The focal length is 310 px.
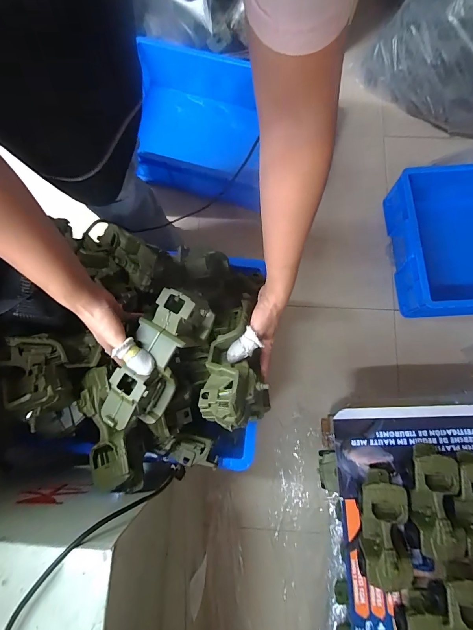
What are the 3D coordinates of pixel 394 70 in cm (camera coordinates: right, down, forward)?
(49.6, -76.7, 98.4)

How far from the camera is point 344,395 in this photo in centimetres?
87.6

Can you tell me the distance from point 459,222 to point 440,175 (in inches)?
7.48

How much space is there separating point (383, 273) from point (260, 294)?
0.723m

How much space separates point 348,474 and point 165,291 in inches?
21.06

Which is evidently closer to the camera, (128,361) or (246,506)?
(128,361)

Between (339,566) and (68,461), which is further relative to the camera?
(339,566)

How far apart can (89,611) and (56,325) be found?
1.082ft

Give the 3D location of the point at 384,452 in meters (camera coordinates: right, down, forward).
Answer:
(0.305, 0.283, 0.649)

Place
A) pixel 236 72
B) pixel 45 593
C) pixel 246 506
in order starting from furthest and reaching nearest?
pixel 236 72 > pixel 246 506 > pixel 45 593

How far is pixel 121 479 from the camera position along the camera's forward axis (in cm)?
42.5

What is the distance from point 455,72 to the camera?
0.903m

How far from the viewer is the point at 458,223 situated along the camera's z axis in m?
1.188

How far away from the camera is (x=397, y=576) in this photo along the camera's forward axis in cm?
53.1

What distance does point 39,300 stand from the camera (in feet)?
1.327

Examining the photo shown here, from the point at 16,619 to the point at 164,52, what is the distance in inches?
55.17

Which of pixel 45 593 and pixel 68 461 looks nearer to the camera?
pixel 45 593

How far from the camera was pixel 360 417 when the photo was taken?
0.667 meters

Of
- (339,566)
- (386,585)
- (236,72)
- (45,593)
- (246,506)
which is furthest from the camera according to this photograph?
(236,72)

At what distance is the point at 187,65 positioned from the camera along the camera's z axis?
106.4 centimetres

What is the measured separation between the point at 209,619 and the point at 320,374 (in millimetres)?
656

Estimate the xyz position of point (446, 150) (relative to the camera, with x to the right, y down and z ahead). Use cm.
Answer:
(75.4, -58.9, 112.7)

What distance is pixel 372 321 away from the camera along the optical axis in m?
0.949
